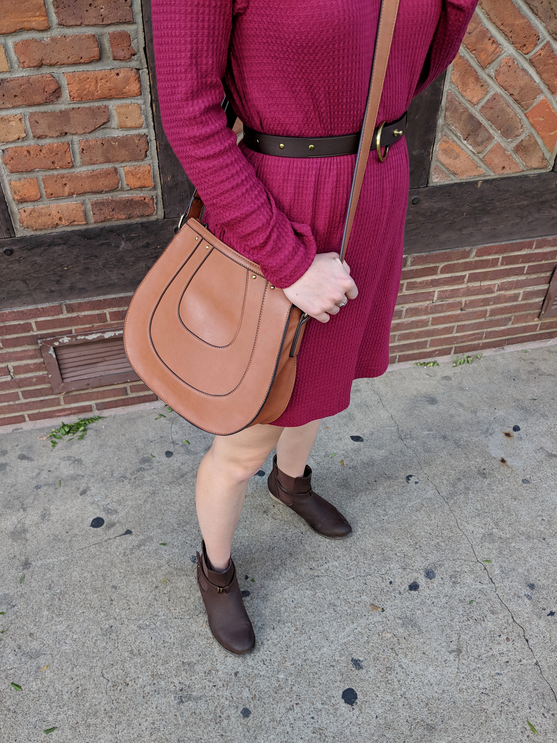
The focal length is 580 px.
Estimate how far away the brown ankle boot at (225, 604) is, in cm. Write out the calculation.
Edge pixels: (203, 540), (236, 654)
Actual size ≈ 30.0 cm
Size in the image = √((236 - 203)² + (654 - 540)²) = 119 px
Distance = focal length × actual size / size in the image = 580 × 30.0 / 119 = 146.2 cm
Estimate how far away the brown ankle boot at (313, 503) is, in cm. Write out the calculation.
Edge pixels: (272, 468), (351, 530)
Actual size ≈ 29.7 cm
Size in the image = √((351 - 272)² + (530 - 468)²) = 100 px
Distance = focal length × actual size / size in the image = 580 × 29.7 / 100 = 172.3 cm
